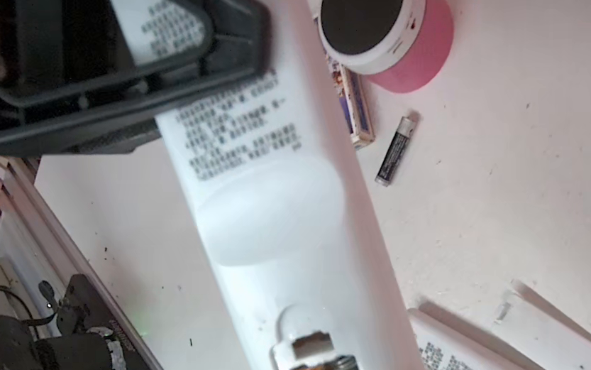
farther from camera (the spot at pixel column 10, row 325 vs the spot at pixel column 494, row 287)	spot at pixel column 10, row 325
farther from camera (the spot at pixel column 248, row 272 vs the spot at pixel column 375, row 94)	spot at pixel column 375, row 94
farther from camera (the spot at pixel column 478, row 296 vs the spot at pixel column 305, row 124)	spot at pixel column 478, row 296
the spot at pixel column 279, row 358 camera depth (millimetres)	127
straight-line distance the spot at pixel column 478, row 296 to the spot at pixel column 10, row 325 (millimetres)	377
the spot at pixel column 375, row 94 distance from the spot at pixel column 248, row 272 (millimetres)	222
